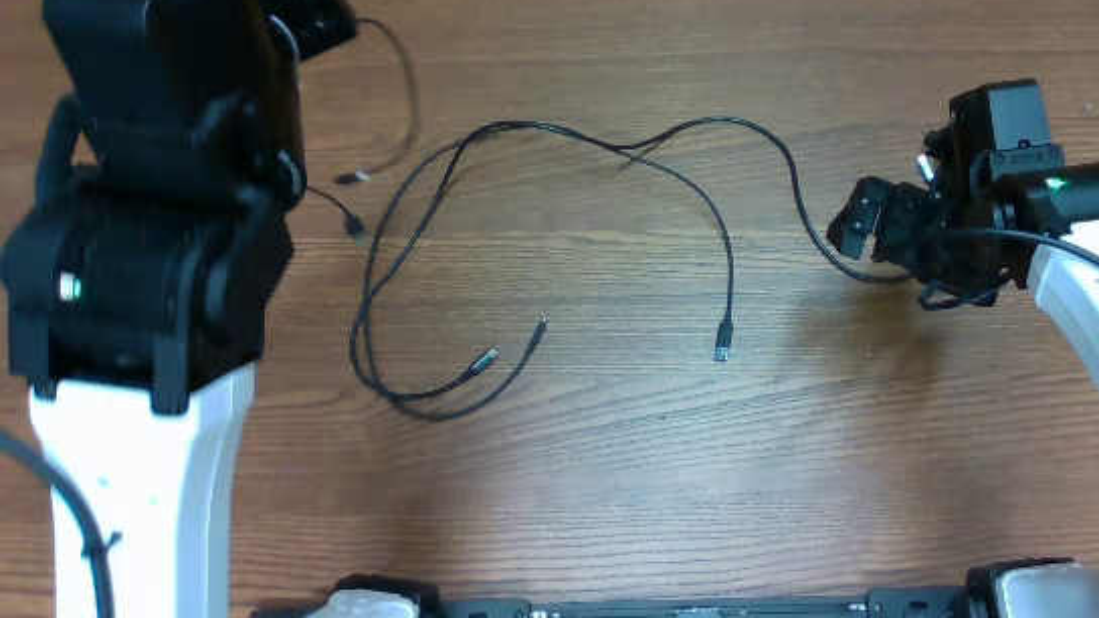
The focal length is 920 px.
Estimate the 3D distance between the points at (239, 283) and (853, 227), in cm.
51.1
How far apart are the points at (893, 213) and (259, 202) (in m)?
0.508
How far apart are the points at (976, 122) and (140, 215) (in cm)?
52.3
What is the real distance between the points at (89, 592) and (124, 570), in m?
0.017
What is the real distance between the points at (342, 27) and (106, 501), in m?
0.241
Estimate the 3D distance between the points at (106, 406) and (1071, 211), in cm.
49.9
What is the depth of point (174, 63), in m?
0.313
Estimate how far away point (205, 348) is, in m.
0.329
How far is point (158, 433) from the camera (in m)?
0.323
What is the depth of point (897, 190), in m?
0.728
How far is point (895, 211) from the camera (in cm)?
72.6
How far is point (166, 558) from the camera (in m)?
0.339
